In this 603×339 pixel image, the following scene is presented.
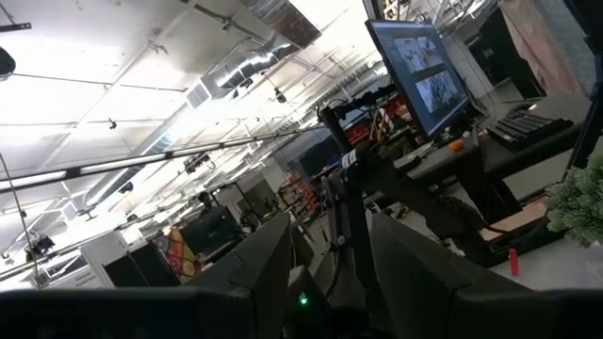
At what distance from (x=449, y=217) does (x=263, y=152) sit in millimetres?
5120

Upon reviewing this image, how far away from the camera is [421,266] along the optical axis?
6.9 cm

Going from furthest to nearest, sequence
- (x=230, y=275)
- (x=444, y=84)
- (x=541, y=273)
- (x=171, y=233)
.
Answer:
1. (x=171, y=233)
2. (x=444, y=84)
3. (x=541, y=273)
4. (x=230, y=275)

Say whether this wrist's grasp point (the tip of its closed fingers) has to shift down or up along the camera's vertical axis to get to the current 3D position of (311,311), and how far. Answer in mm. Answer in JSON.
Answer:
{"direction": "down", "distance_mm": 105}

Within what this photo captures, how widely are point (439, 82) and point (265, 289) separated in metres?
1.287

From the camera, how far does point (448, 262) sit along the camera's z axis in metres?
0.069

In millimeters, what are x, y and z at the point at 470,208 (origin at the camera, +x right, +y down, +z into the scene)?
(332, 72, 606)

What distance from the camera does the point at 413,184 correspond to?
51.6 centimetres

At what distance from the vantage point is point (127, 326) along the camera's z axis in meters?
0.036

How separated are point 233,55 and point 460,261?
13.714 ft

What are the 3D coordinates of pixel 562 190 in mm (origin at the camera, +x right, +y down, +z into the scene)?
(385, 27, 449)

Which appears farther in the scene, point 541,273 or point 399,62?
point 399,62

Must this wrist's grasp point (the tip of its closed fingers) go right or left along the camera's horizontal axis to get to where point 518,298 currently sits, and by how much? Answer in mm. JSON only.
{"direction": "right", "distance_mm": 20}

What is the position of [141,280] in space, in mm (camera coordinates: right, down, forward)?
(-2422, 1608, 4512)

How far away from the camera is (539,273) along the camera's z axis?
1.658ft

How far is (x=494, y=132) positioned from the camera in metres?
1.135

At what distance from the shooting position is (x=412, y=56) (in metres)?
1.079

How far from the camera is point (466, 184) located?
1.000 meters

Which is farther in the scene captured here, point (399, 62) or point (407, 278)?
point (399, 62)

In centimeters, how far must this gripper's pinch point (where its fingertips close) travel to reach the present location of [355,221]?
29.4

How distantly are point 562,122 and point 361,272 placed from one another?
2.812ft

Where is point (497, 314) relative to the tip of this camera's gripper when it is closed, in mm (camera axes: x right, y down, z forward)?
(20, 3, -63)

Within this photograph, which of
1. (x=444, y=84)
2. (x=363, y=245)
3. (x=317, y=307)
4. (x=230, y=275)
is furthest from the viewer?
(x=444, y=84)

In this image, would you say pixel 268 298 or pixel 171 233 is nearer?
pixel 268 298

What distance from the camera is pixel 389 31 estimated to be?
101.9cm

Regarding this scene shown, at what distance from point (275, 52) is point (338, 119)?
3090 millimetres

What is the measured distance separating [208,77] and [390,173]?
3.866 m
